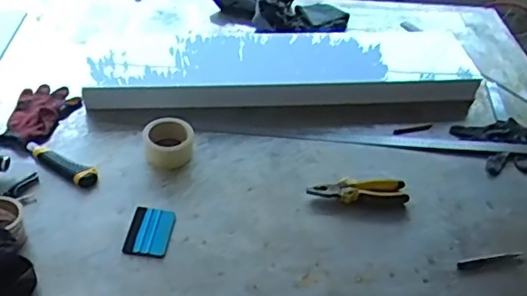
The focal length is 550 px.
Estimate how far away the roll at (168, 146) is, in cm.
109.3
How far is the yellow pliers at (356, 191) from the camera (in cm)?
105.5
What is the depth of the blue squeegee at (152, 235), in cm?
96.0
